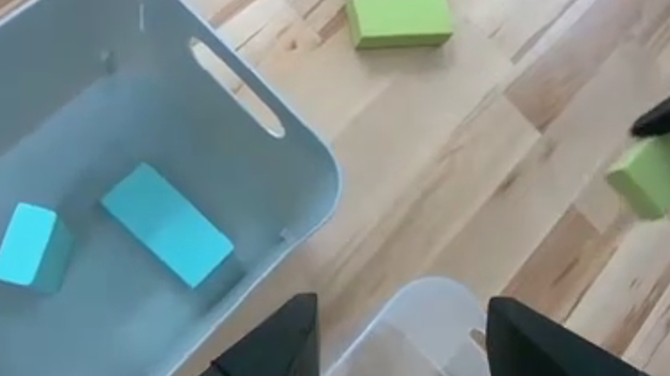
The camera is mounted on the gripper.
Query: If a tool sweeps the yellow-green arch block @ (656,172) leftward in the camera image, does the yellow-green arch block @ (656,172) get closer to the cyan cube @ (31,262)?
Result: Yes
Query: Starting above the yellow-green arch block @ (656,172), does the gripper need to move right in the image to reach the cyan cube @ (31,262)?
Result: No
